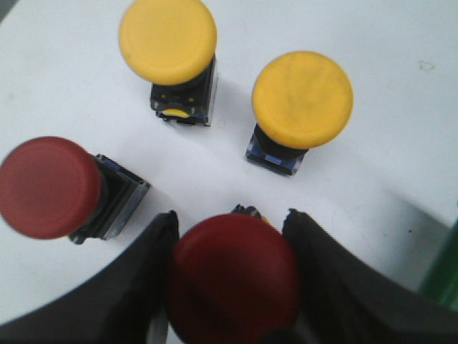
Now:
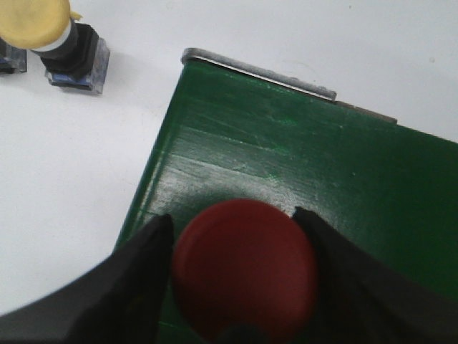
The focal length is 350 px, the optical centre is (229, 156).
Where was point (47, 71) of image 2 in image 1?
[250, 143]
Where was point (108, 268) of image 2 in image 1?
on the gripper
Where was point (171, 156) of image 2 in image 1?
out of view
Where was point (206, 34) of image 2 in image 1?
[430, 131]
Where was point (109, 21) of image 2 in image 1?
hidden
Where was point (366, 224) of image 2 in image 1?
out of view
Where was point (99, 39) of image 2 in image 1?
hidden
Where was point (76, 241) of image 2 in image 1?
out of view
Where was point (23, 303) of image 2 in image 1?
out of view
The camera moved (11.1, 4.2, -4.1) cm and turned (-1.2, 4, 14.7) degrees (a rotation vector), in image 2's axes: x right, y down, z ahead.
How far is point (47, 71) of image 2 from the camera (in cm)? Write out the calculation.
Match in image 1: (250, 143)
Lens distortion: small
Without the rotation = (250, 143) rotated by (1.2, -4, -14.7) degrees = (221, 134)
Disparity in x = 221 − 47 = 174 px
Pixels from centre = 221 − 229 = -8 px
Depth = (focal length × move right − pixels from centre × move ahead) / disparity = (350 × 11.1 − (-8) × (-4.1)) / 174 = (3885 − 32.8) / 174 = 3852.2 / 174 = 22.1 cm
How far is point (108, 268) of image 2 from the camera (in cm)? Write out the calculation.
Match in image 1: it moves with the camera, so can't triangulate
Depth by eye ≈ 8.4 cm
